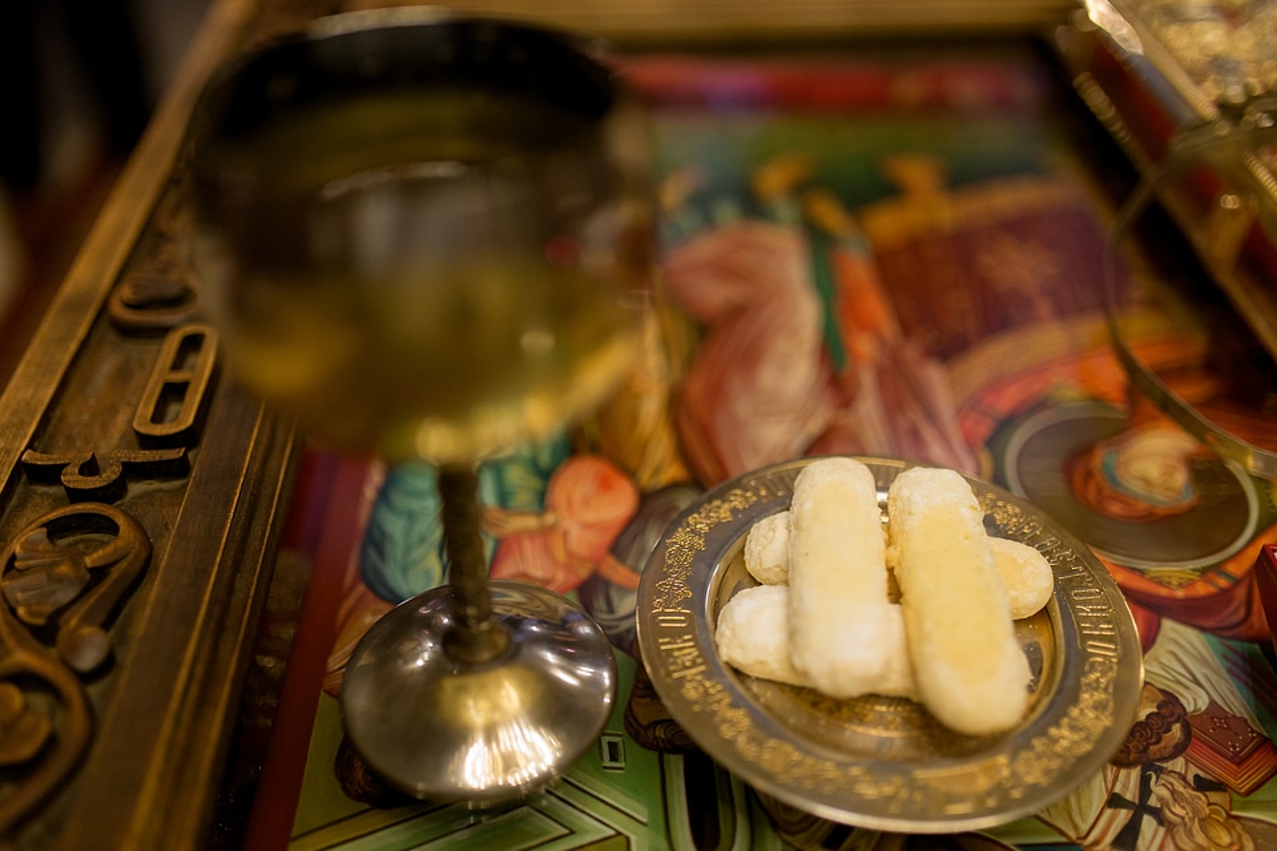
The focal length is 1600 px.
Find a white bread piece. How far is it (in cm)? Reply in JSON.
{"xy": [954, 605], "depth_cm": 41.2}
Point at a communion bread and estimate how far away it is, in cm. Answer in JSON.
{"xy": [1006, 559], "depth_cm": 44.7}
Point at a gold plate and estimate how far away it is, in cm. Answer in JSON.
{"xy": [877, 729], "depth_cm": 41.8}
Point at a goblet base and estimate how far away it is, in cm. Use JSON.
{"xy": [479, 700], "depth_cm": 43.5}
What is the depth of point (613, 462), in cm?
56.6
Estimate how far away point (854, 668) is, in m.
0.407
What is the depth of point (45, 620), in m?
0.434
